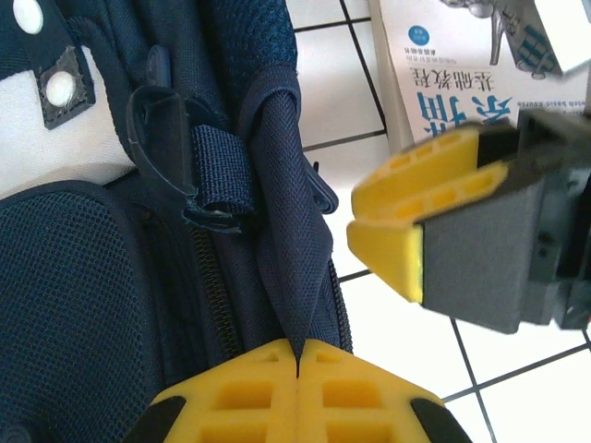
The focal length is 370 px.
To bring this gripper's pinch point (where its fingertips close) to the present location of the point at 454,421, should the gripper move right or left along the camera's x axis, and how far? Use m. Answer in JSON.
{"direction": "right", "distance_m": 0.024}

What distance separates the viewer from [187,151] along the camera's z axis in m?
0.100

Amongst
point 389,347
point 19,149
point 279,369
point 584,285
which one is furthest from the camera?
point 389,347

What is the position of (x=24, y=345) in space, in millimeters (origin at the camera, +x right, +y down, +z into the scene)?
(-117, 53, 157)

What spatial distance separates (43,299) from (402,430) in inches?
6.48

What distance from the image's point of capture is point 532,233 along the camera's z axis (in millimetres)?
113

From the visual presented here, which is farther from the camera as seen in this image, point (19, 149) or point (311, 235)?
point (19, 149)

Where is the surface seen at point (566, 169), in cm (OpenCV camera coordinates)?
(8.2, -1.6, 10.8)

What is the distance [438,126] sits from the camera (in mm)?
266

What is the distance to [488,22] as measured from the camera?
0.990 feet

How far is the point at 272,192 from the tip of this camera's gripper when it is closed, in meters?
0.043

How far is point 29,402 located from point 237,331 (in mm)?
114

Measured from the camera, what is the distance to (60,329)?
157 mm

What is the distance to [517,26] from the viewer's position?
12.02 inches

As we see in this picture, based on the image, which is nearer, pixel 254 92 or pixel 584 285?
pixel 254 92

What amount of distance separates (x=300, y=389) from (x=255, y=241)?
0.157 ft

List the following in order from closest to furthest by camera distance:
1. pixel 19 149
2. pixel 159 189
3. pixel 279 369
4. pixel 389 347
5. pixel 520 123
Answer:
pixel 279 369, pixel 159 189, pixel 520 123, pixel 19 149, pixel 389 347

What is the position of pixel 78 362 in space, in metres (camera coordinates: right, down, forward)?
(-0.091, 0.058, 0.152)

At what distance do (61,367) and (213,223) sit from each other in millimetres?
109

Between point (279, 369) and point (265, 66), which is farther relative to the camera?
point (265, 66)

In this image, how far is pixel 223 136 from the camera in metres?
0.104

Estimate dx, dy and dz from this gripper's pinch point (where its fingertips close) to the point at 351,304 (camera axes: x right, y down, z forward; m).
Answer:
(0.039, 0.023, 0.164)

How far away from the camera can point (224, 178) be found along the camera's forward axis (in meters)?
0.099

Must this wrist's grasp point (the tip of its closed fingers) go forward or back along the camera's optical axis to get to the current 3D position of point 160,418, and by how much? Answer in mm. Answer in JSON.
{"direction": "back", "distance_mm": 35}

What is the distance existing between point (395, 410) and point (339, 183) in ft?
0.730

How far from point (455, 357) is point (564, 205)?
17.9cm

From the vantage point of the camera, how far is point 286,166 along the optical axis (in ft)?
0.321
